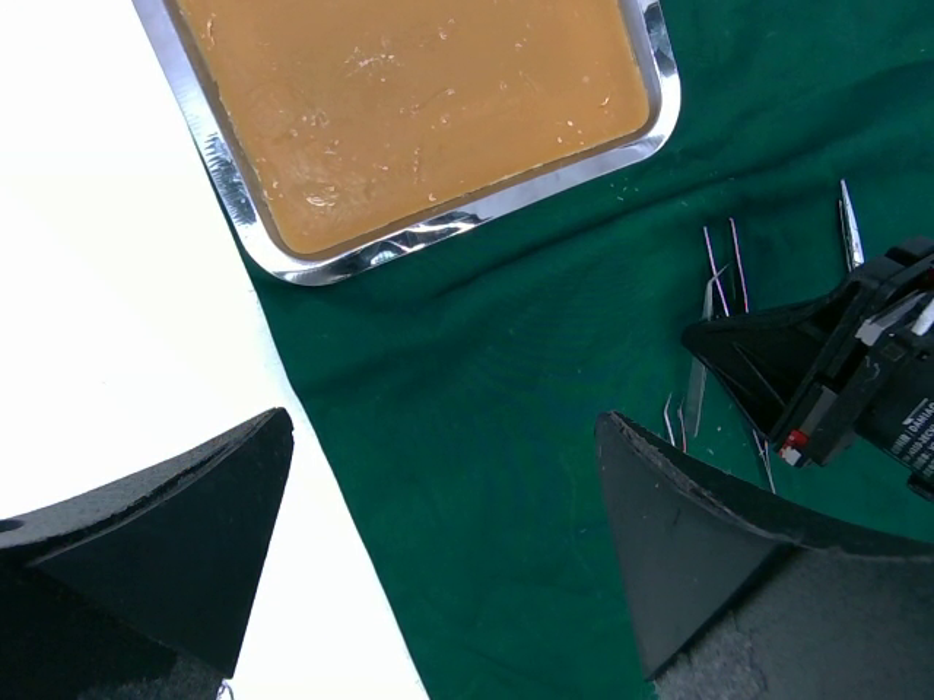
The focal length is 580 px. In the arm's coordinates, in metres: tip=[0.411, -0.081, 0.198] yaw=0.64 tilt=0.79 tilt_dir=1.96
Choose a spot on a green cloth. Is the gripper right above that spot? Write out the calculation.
Green cloth: at (456, 371)
Where the gripper would land: (382, 348)
Gap right in the picture ~ 0.041 m
Gap up in the picture ~ -0.015 m
Picture right, in the arm's axes = (cos(yaw), sin(yaw)) = (cos(0.64), sin(0.64)) = (0.802, 0.597)
Picture up, in the arm's axes = (-sin(yaw), cos(yaw)) = (-0.597, 0.802)
Move = gap right * picture right + gap up * picture up = 0.041 * (0.802, 0.597) + (-0.015) * (-0.597, 0.802) = (0.042, 0.012) m
Goal = tip + move = (0.411, -0.081) + (0.042, 0.012) = (0.453, -0.069) m
Distance to move = sqrt(0.042**2 + 0.012**2) = 0.044 m
Lined up (within 0.02 m)? 0.044 >= 0.02, so no
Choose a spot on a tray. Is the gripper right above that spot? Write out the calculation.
Tray: at (254, 226)
Where the gripper would land: (382, 348)
Gap right in the picture ~ -0.064 m
Gap up in the picture ~ 0.063 m
Picture right, in the arm's axes = (cos(yaw), sin(yaw)) = (cos(0.64), sin(0.64)) = (0.802, 0.597)
Picture up, in the arm's axes = (-sin(yaw), cos(yaw)) = (-0.597, 0.802)
Move = gap right * picture right + gap up * picture up = -0.064 * (0.802, 0.597) + 0.063 * (-0.597, 0.802) = (-0.089, 0.012) m
Goal = tip + move = (0.411, -0.081) + (-0.089, 0.012) = (0.322, -0.069) m
Distance to move = sqrt((-0.089)**2 + 0.012**2) = 0.090 m
Lined up (within 0.02 m)? 0.090 >= 0.02, so no
